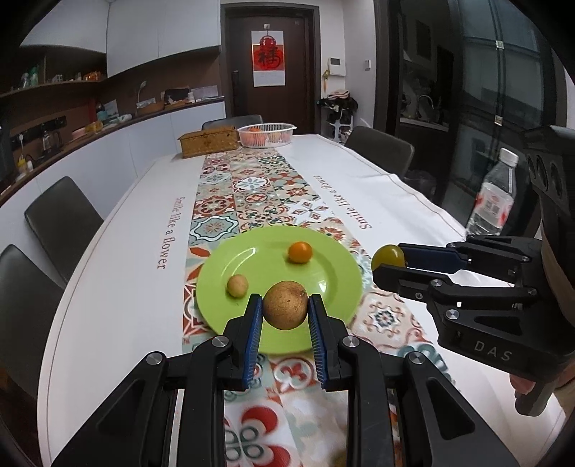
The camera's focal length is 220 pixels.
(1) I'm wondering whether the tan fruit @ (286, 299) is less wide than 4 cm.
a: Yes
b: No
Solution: a
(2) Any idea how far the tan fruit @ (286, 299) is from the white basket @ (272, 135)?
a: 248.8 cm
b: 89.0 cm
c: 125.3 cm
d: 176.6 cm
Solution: b
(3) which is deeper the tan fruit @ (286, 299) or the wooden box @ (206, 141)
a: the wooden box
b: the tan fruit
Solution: a
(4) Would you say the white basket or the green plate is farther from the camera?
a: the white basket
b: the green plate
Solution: a
